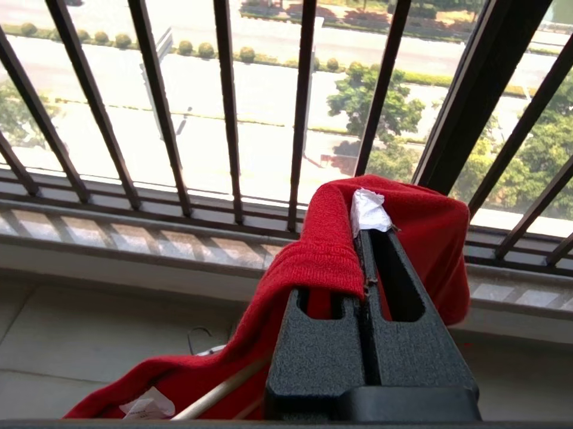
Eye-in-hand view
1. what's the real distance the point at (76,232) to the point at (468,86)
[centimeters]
95.0
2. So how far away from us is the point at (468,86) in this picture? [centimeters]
61.1
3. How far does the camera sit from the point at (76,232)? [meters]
1.004
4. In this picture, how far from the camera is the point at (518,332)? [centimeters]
99.3
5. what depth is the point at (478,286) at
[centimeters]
91.2
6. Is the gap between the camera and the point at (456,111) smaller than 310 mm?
no
